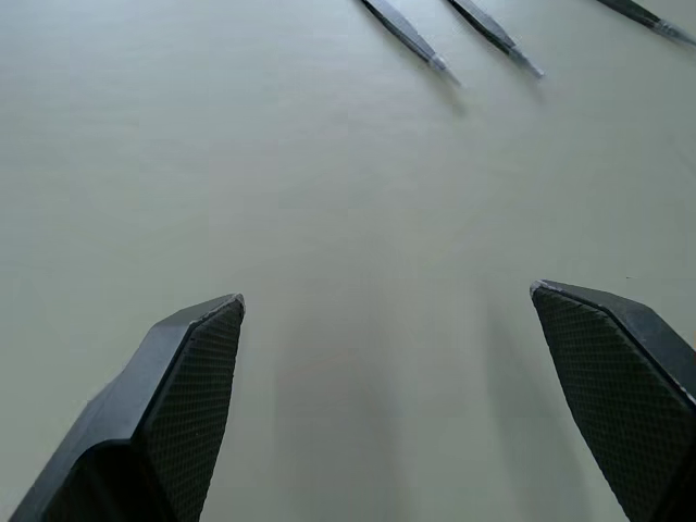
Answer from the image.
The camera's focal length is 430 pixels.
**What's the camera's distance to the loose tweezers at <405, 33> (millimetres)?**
198

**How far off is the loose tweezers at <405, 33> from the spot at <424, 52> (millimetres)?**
17

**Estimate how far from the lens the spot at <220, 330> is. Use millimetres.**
84

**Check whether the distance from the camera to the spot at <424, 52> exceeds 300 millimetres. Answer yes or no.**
no

